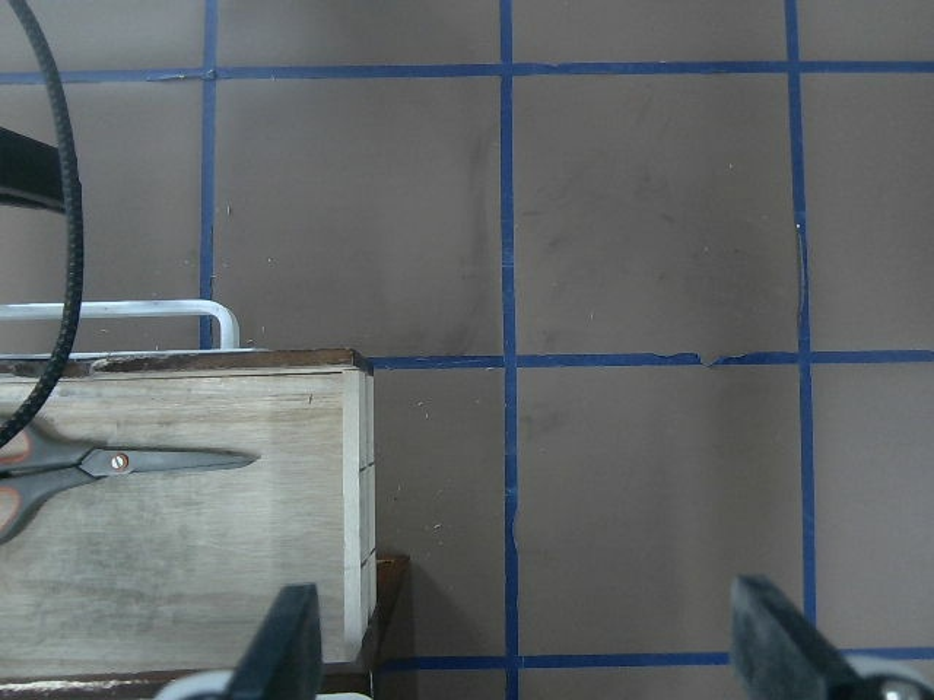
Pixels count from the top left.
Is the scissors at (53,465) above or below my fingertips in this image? In the image, the scissors at (53,465) is above the fingertips.
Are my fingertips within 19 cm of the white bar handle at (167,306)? no
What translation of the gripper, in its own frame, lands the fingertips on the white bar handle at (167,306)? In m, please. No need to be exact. Go 0.19 m to the left, 0.06 m up and 0.24 m forward.
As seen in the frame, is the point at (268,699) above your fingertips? No.
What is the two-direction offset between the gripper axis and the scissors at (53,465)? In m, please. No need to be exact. The sideways and vertical offset from the gripper's axis to the scissors at (53,465) is 0.27 m to the left and 0.04 m down.
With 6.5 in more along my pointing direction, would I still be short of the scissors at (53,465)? yes
